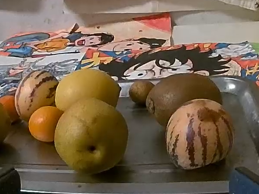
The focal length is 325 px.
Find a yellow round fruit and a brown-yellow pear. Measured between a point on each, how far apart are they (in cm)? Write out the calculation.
Yellow round fruit: at (86, 88), depth ~ 29.8 cm
Brown-yellow pear: at (90, 134), depth ~ 20.9 cm
Offset across the image ~ 3.4 cm
Depth offset = 29.8 - 20.9 = 8.9 cm
Distance = sqrt(offset across the image**2 + depth offset**2) = sqrt(3.4**2 + 8.9**2) = 9.5 cm
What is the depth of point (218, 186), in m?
0.184
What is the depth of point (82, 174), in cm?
24.2
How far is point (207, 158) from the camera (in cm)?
21.2
